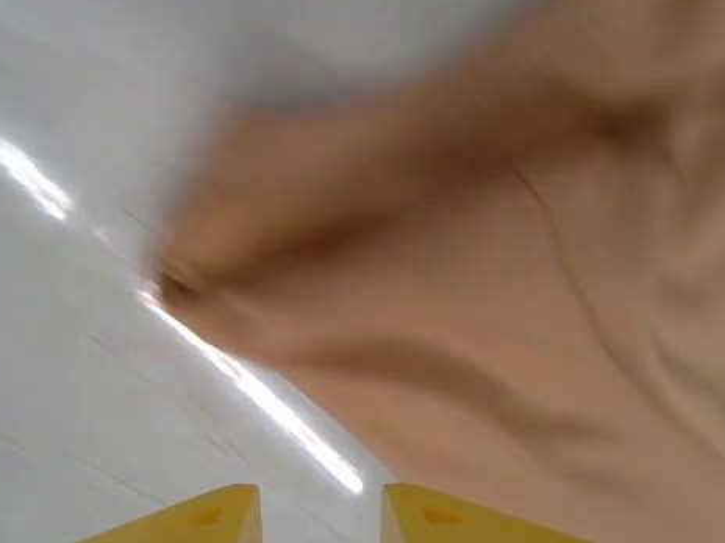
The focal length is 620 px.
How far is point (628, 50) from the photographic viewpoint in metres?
0.130

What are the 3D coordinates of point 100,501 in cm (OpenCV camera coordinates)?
(-7.4, 6.5, 16.7)

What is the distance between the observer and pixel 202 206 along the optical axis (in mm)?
133

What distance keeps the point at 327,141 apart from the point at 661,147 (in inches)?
2.90

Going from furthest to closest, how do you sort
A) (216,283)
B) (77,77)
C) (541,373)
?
(541,373) > (216,283) > (77,77)

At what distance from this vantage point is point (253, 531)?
83 mm

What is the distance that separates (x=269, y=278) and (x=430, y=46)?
2.40 inches

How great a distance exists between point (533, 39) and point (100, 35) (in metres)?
0.086

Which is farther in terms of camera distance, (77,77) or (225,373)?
(225,373)

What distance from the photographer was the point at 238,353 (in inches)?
5.94

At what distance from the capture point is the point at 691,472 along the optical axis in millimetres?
186

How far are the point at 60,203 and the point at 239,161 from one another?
0.041m

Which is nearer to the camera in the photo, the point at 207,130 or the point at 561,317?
the point at 207,130

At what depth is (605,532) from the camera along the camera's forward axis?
0.194 m

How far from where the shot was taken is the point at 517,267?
149 mm

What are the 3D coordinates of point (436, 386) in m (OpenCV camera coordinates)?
(0.019, 0.030, 0.162)

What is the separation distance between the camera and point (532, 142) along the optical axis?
0.136 m

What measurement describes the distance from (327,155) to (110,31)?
4.9 cm

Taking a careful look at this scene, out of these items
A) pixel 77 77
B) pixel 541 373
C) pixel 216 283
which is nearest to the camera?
pixel 77 77

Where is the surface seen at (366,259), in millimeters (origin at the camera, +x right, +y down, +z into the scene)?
(1, -3, 144)

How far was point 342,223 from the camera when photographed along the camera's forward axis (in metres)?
0.139

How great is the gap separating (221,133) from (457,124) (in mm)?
50

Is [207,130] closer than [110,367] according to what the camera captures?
Yes
